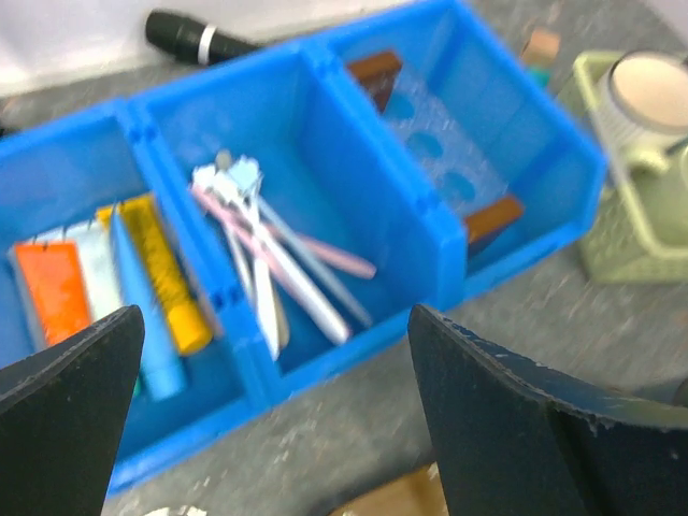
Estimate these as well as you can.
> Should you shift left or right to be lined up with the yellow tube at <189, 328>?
To line up with the yellow tube at <189, 328>, the gripper must shift left.
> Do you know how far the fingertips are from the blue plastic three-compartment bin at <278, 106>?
Measured from the fingertips, the blue plastic three-compartment bin is 29.7 centimetres away.
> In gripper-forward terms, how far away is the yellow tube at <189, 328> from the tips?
In the gripper's forward direction, the gap from the tips to the yellow tube at <189, 328> measures 10.3 centimetres.
